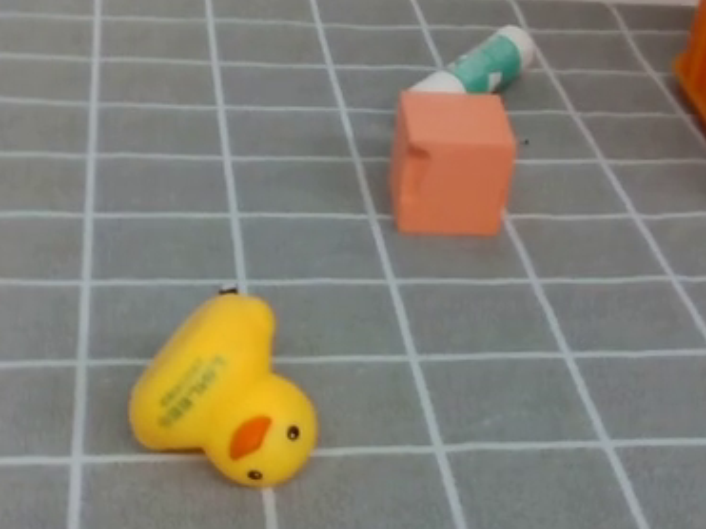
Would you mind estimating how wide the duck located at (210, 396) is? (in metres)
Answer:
0.044 m
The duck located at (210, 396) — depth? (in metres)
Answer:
It's roughly 0.291 m from the lens.
